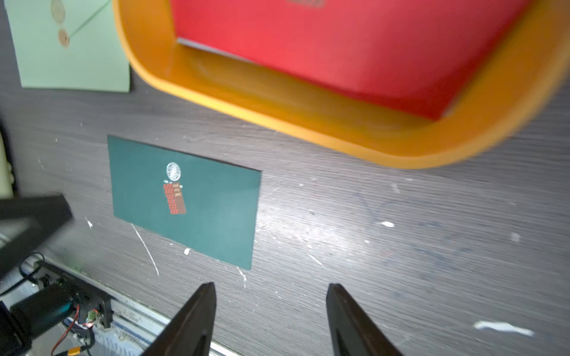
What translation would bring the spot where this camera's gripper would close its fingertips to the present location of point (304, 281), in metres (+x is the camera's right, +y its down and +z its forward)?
(0.028, 0.050, 0.115)

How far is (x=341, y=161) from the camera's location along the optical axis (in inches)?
6.76

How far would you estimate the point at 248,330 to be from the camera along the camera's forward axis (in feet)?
0.833

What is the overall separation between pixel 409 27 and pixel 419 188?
0.103m

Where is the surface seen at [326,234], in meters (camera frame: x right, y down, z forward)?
(0.047, 0.050, 0.191)

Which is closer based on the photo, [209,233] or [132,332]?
[209,233]

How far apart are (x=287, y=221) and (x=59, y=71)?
36.1 centimetres

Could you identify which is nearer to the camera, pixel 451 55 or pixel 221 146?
pixel 451 55

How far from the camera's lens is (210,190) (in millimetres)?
227

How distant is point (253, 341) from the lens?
10.04 inches

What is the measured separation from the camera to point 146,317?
326mm

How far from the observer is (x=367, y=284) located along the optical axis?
18.7 cm

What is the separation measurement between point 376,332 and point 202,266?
0.242 metres

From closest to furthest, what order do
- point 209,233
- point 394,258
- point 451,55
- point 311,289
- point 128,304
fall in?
point 451,55 → point 394,258 → point 311,289 → point 209,233 → point 128,304

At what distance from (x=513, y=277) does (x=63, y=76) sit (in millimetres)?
520

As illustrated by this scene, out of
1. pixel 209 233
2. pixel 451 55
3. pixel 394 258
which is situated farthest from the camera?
pixel 209 233

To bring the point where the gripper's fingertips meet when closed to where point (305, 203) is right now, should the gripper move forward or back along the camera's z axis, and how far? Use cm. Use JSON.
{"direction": "forward", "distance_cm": 9.6}

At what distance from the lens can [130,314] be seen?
0.336 meters

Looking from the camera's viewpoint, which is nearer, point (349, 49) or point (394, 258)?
point (349, 49)

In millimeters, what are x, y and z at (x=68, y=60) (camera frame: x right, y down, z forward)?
(-272, -145, 260)

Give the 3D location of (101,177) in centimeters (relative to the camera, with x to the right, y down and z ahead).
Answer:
(-25.3, -0.2, 28.9)

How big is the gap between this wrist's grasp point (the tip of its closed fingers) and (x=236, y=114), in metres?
0.097

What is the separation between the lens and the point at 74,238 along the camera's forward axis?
354mm

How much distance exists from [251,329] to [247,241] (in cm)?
11.5

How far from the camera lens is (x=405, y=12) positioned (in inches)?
4.53

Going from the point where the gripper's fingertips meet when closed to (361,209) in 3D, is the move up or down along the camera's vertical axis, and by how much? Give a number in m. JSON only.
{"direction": "up", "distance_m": 0.026}

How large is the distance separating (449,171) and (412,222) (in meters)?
0.045
